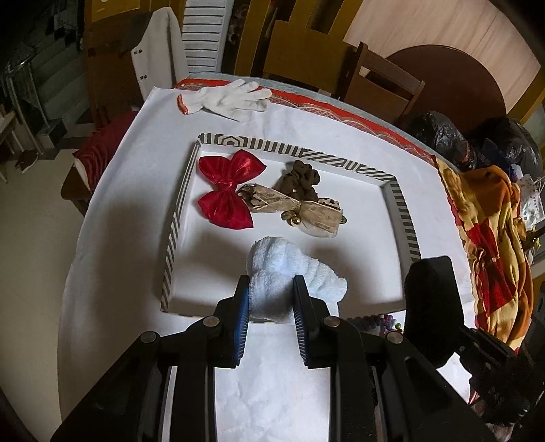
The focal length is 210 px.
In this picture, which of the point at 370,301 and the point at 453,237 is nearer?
the point at 370,301

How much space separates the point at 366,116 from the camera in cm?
48.3

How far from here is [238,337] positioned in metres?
0.074

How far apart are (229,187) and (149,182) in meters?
0.114

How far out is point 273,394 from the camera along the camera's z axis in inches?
6.82

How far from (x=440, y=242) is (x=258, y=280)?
1.452 ft

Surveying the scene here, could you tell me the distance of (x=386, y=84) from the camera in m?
0.785

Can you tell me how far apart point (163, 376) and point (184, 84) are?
0.513 meters

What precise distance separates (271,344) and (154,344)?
0.164 metres

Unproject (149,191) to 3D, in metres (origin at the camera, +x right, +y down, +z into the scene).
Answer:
(-0.161, -0.048, 0.236)

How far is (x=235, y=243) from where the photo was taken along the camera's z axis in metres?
0.236

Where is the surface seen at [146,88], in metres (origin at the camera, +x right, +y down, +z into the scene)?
(-0.518, -0.574, 0.600)

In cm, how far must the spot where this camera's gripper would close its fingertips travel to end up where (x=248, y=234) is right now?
12.2

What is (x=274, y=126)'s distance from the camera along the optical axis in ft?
1.149

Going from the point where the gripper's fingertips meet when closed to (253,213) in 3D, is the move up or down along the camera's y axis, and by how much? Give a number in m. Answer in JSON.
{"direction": "up", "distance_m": 0.053}

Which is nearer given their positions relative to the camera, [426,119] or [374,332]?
[374,332]

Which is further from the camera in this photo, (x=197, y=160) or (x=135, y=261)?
(x=197, y=160)

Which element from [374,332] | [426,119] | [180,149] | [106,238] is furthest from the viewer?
[426,119]

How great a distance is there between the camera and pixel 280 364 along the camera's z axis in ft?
0.625

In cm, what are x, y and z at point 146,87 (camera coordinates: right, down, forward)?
(-51.7, -57.9, 59.3)

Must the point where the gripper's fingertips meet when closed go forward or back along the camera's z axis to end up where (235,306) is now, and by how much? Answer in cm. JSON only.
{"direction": "back", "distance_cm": 4.1}

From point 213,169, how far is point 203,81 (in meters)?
0.311

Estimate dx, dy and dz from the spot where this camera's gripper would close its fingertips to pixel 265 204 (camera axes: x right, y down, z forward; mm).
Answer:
(-8, -63, 110)

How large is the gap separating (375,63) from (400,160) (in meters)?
0.549

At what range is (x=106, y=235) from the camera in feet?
0.647

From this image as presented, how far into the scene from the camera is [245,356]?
7.35 inches

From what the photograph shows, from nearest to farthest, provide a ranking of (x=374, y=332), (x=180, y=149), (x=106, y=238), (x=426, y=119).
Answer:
1. (x=106, y=238)
2. (x=374, y=332)
3. (x=180, y=149)
4. (x=426, y=119)
